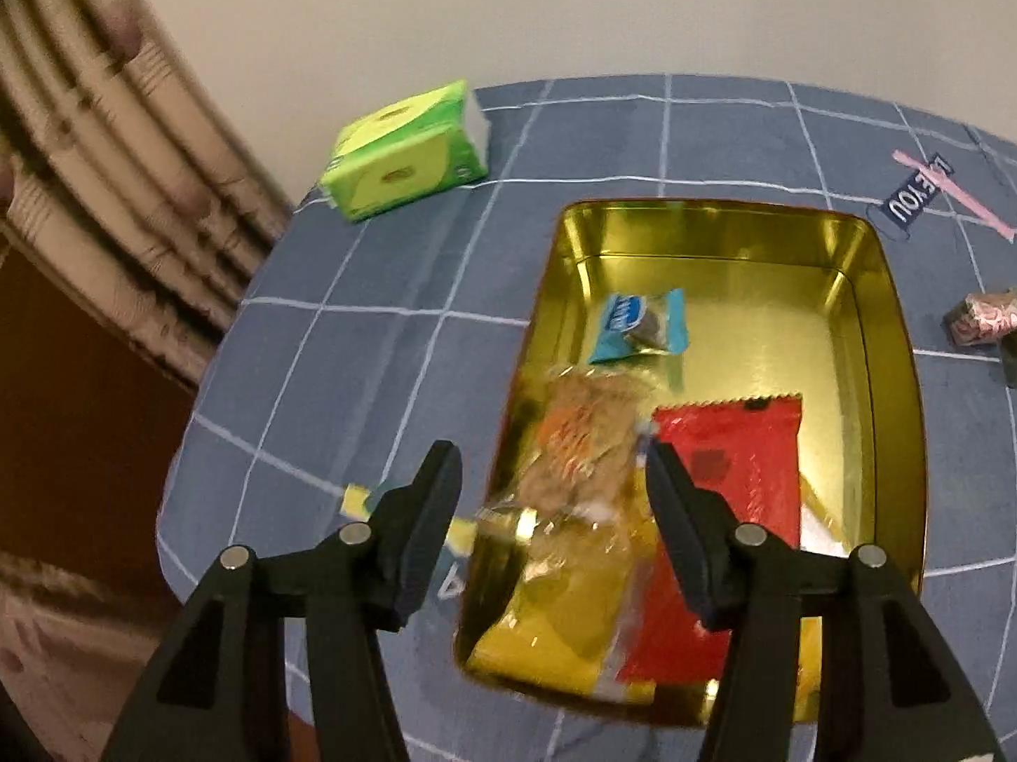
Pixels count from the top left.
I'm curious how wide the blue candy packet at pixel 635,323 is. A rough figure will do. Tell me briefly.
Probably around 0.03 m.
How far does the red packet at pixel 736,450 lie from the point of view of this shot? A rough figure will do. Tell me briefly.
0.15 m or so.
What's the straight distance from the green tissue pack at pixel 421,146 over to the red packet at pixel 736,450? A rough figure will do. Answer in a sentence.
That's roughly 0.29 m.
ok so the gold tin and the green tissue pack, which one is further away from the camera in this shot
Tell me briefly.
Farther: the green tissue pack
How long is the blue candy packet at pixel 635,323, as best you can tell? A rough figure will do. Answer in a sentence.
I'd guess 0.04 m.
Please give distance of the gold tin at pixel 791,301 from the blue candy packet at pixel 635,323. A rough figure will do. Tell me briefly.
Around 0.10 m, point to point.
